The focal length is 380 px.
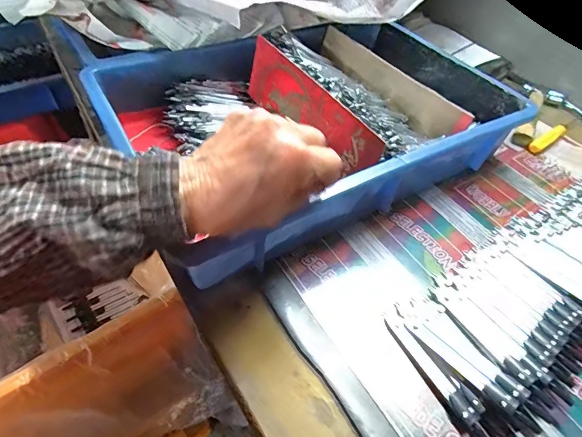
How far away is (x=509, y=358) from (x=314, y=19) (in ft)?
1.48

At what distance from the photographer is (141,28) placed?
46.1 centimetres

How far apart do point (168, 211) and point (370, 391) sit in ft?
0.65

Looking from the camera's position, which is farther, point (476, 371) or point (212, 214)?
point (476, 371)

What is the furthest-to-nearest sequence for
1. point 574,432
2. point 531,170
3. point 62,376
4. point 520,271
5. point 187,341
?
point 187,341, point 531,170, point 62,376, point 520,271, point 574,432

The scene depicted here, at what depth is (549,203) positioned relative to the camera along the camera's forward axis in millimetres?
427

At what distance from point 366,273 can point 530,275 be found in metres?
0.15

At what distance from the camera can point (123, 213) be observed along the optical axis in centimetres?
20.7

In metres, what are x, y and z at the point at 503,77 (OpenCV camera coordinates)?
(0.346, -0.229, 0.613)

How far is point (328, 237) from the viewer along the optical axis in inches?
14.82

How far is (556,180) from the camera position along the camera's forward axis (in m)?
0.47

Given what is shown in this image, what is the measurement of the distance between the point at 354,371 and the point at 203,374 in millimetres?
360

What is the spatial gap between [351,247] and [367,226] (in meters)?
0.03

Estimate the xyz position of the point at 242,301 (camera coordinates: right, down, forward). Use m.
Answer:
(-0.041, 0.070, 0.318)

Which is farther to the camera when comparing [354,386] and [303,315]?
[303,315]

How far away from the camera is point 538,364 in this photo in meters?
0.29

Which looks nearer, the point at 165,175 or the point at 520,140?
the point at 165,175

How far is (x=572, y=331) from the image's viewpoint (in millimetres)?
307

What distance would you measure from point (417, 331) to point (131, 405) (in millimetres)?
434

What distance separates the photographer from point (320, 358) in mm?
294

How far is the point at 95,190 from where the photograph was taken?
0.20 meters

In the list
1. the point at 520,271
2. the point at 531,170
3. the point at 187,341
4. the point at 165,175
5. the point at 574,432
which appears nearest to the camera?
the point at 165,175

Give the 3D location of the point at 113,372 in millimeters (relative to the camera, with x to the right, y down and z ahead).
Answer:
(-223, 193, 474)
